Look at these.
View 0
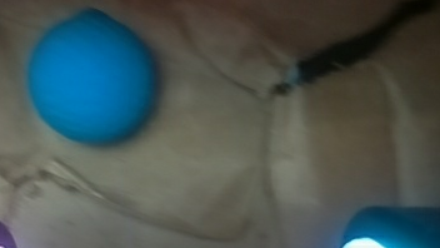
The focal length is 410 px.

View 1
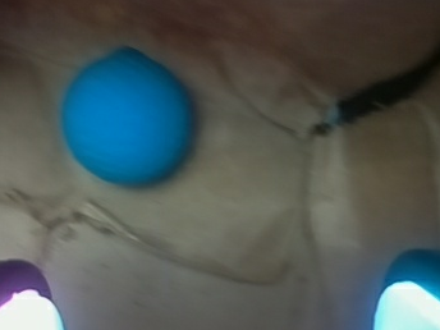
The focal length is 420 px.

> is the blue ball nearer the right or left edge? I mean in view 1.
Left.
